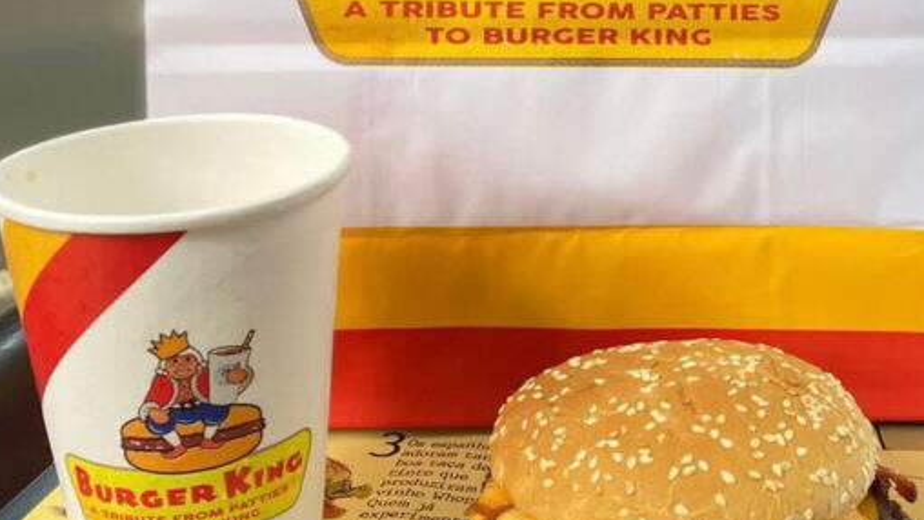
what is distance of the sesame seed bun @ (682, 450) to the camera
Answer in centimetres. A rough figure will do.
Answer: Estimated at 54 cm.
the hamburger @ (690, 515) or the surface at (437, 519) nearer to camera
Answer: Looks like the hamburger @ (690, 515).
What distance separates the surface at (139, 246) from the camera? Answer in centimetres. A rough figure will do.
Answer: 50 cm.
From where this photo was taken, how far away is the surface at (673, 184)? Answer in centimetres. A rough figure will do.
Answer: 62 cm from the camera.
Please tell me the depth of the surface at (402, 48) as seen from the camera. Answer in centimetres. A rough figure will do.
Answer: Roughly 60 cm.
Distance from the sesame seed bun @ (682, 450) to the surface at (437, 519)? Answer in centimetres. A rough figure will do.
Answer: I'd say 10 cm.
